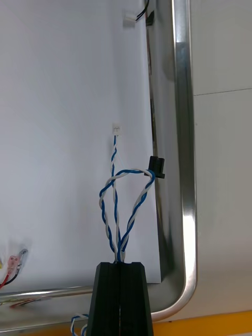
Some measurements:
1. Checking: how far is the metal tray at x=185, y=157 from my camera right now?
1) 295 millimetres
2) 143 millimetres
2
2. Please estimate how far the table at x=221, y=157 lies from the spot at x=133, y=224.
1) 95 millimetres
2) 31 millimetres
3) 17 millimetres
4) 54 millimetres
1
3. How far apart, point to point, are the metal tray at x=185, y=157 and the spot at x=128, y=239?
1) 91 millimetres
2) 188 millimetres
1
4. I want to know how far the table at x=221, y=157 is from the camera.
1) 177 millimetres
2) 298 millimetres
1
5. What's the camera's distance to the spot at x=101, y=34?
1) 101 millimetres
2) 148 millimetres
2
